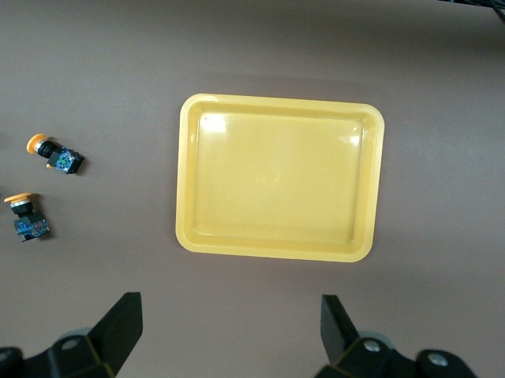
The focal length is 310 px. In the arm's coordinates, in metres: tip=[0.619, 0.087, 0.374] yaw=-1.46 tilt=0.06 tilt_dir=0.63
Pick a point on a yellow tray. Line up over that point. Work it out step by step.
Yellow tray: at (278, 179)
Spot straight below the gripper: (252, 210)
Offset right in the picture ≈ 0.044 m
Offset up in the picture ≈ 0.054 m
Picture right, in the arm's axes = (cos(yaw), sin(yaw)) = (cos(-1.46), sin(-1.46)) = (0.111, -0.994)
Picture up, in the arm's axes = (-sin(yaw), cos(yaw)) = (0.994, 0.111)
Move = offset right · picture right + offset up · picture up = 0.044 · (0.111, -0.994) + 0.054 · (0.994, 0.111) = (0.059, -0.038) m
New position = tip + move = (0.619, 0.087) + (0.059, -0.038) = (0.678, 0.049) m
Length of the move = √(0.059² + (-0.038)²) = 0.070 m
Lined up before moving (within 0.02 m)? 0.070 ≥ 0.02, so no
